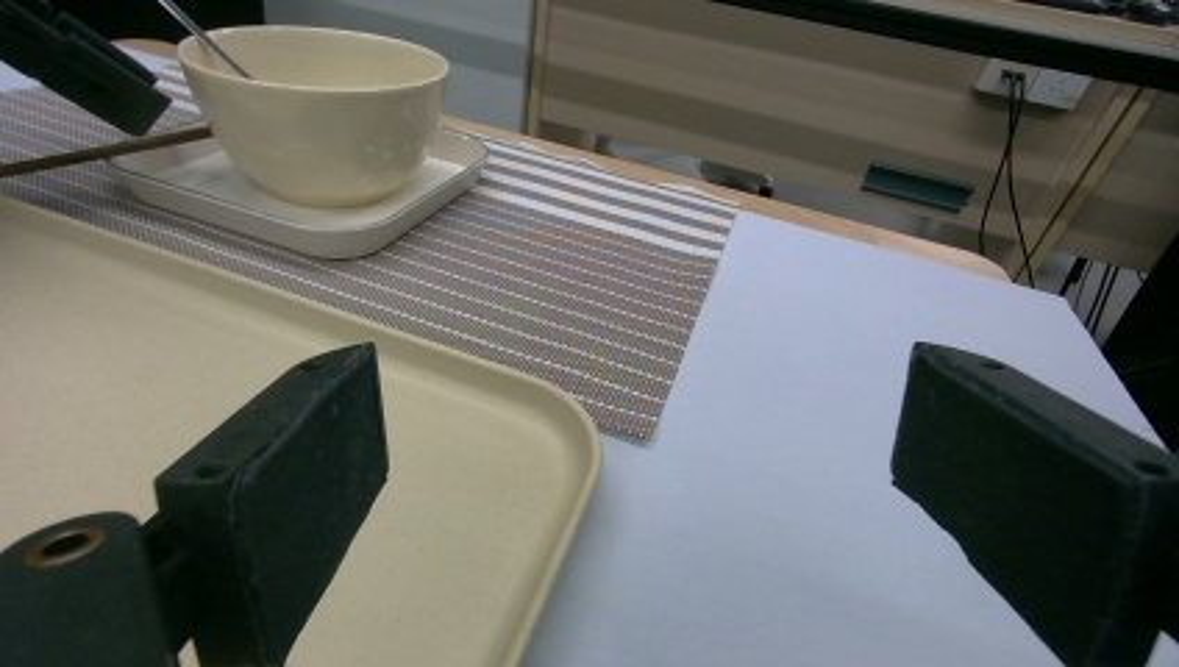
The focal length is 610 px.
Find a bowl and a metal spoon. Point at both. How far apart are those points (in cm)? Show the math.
Bowl: at (326, 126), depth ≈ 25.9 cm
Metal spoon: at (198, 34), depth ≈ 28.4 cm
Offset across the image ≈ 9.0 cm
Depth offset = 28.4 − 25.9 = 2.5 cm
Total distance = √(offset across the image² + depth offset²) = √(9.0² + 2.5²) = 9.3 cm
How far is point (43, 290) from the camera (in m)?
0.22
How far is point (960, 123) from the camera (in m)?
1.18
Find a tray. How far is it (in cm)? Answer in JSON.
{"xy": [145, 340], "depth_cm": 20.6}
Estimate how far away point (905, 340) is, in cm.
28.8
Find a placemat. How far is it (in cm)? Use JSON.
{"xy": [551, 276], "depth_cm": 28.7}
